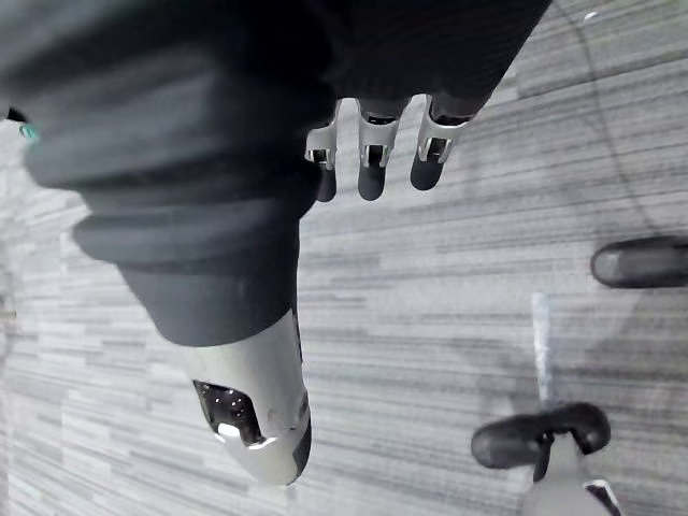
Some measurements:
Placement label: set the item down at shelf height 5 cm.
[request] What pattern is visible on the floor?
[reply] The floor has a streaked pattern of light and dark grey bands.
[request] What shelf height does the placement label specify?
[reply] 5 cm
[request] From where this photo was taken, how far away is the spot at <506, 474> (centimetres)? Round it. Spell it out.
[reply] fifty-two centimetres
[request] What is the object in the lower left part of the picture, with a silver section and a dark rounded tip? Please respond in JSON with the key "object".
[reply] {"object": "robotic thumb"}
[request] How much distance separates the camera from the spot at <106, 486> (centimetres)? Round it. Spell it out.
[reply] one hundred centimetres
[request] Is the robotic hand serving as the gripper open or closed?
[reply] The robotic hand is open.
